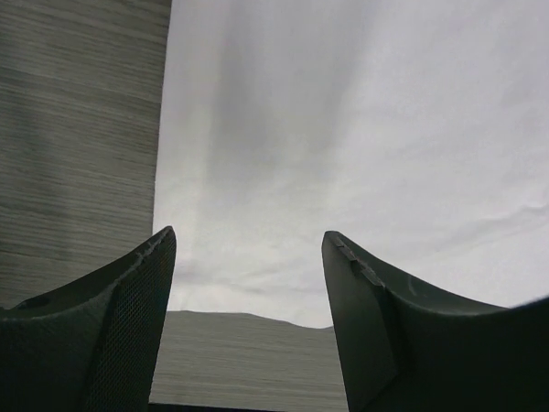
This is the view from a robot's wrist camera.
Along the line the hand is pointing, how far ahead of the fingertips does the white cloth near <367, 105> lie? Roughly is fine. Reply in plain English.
For the fingertips to be even with the white cloth near <367, 105>, the arm must advance 6 centimeters.
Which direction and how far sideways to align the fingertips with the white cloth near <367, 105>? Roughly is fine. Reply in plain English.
Measured left/right from the fingertips, the white cloth near <367, 105> sits 6 centimeters to the right.
